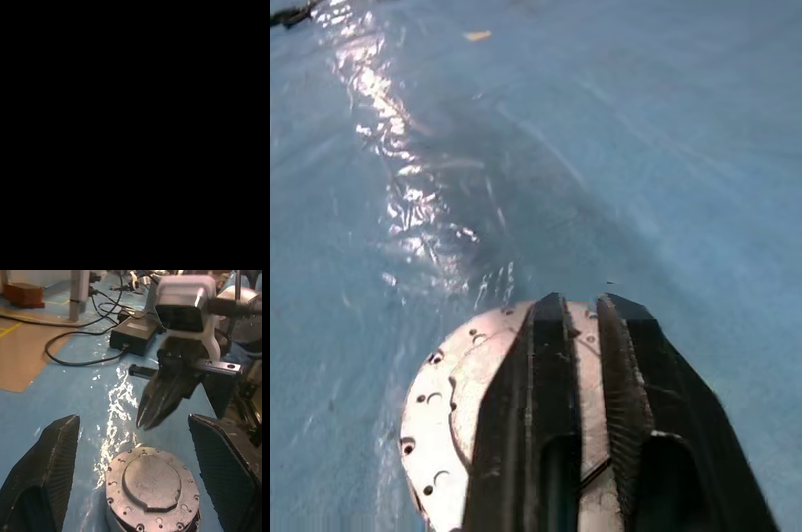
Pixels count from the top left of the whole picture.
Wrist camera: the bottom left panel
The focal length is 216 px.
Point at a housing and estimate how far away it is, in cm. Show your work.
Location: (153, 492)
Edge pixels: (106, 488), (197, 488)
Span in pixels = 197 - 106 = 91 px
Real span ≈ 8.7 cm
Depth = focal length × real span / span in pixels = 216 × 8.7 / 91 = 20.7 cm
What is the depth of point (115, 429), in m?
0.33
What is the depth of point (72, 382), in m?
0.41
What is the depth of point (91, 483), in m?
0.25
